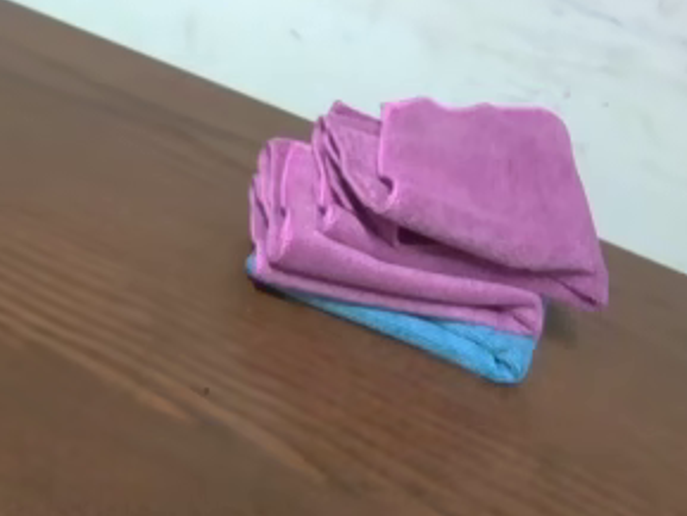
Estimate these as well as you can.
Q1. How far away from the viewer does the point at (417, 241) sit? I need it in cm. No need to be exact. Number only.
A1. 39

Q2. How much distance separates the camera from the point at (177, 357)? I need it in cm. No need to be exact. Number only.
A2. 35

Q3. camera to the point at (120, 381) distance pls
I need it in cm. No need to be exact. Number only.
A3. 33

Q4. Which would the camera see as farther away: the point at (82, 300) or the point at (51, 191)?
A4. point at (51, 191)

